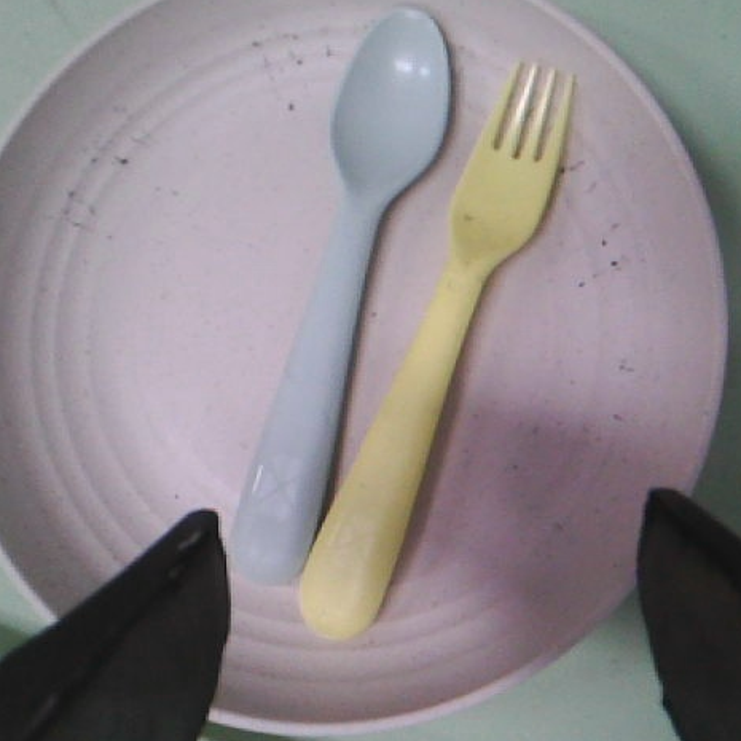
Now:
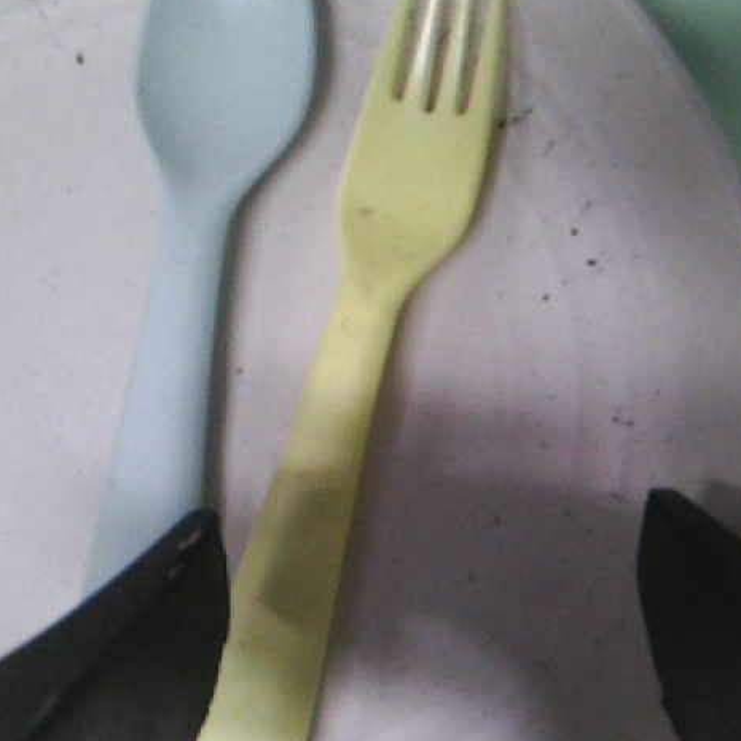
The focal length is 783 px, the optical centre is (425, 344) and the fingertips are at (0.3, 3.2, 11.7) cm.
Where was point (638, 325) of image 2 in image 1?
[641, 305]
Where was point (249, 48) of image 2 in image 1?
[406, 108]
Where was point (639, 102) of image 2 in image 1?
[653, 162]
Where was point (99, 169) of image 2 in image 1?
[296, 177]
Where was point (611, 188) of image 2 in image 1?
[630, 216]
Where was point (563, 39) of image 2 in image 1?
[607, 119]
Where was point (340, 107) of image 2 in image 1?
[456, 152]
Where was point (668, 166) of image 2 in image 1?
[668, 203]
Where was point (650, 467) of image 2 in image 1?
[642, 399]
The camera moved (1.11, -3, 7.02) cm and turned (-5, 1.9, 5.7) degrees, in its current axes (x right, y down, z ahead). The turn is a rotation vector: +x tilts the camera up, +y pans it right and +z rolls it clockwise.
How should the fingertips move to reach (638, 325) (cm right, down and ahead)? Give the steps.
Same point in image 1: (641, 305)
Lens distortion: small
Without the rotation = (641, 305) rotated by (5, -1.9, -5.7) degrees = (607, 217)
Parallax in y = 217 - 325 = -108 px
Pixels from centre = 217 - 344 = -127 px
Depth = (focal length · move down - pixels from centre · move ahead) / parallax = (783 · (-3) - (-127) · 7.02) / (-108) = (-2349 - (-891.54)) / (-108) = -1457.46 / (-108) = 13.5 cm
Right of the camera = (x - centre x) · depth / focal length = (638 - 425) · 13.5 / 783 = 3.7 cm
Down from the camera = (y - centre y) · depth / focal length = (325 - 344) · 13.5 / 783 = -0.3 cm
Offset = (right, down, depth) - fingertips = (3.7, -0.3, 13.5) - (0.3, 3.2, 11.7) = (3.4, -3.5, 1.8) cm
Between the fingers? no
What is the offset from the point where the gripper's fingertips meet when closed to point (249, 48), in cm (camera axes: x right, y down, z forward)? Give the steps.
Same point in image 1: (406, 108)
Lens distortion: small
Without the rotation = (406, 108) rotated by (5, -1.9, -5.7) degrees = (351, 35)
Parallax in x = 351 - 249 = 102 px
Pixels from centre = 351 - 425 = -74 px
Depth = (focal length · move right - pixels from centre · move ahead) / parallax = (783 · 1.11 - (-74) · 7.02) / 102 = (869.13 - (-519.48)) / 102 = 1388.61 / 102 = 13.6 cm
Right of the camera = (x - centre x) · depth / focal length = (249 - 425) · 13.6 / 783 = -3.1 cm
Down from the camera = (y - centre y) · depth / focal length = (48 - 344) · 13.6 / 783 = -5.1 cm
Offset = (right, down, depth) - fingertips = (-3.1, -5.1, 13.6) - (0.3, 3.2, 11.7) = (-3.4, -8.3, 1.9) cm
Between the fingers? no
